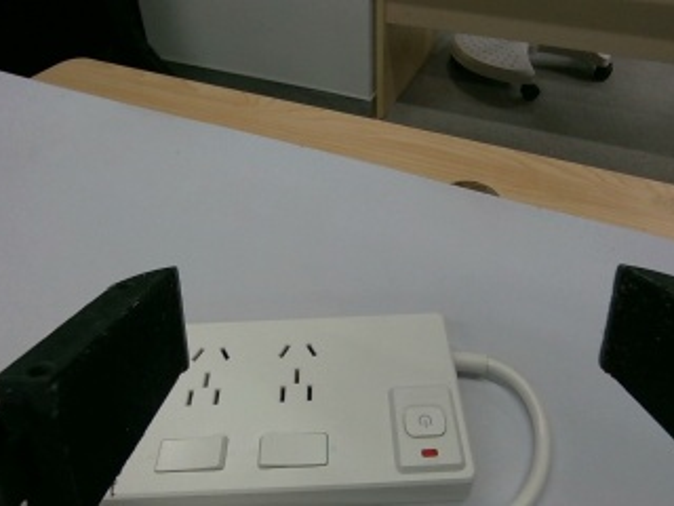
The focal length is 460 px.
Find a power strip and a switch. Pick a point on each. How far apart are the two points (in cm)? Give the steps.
Power strip: pixel (308, 416), depth ≈ 20.6 cm
Switch: pixel (196, 454), depth ≈ 19.5 cm
Offset across the image ≈ 4.9 cm
Depth offset = 20.6 - 19.5 = 1.1 cm
Total distance = √(offset across the image² + depth offset²) = √(4.9² + 1.1²) = 5.0 cm
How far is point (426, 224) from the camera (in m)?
0.327
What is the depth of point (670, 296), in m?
0.078
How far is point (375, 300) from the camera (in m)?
0.282
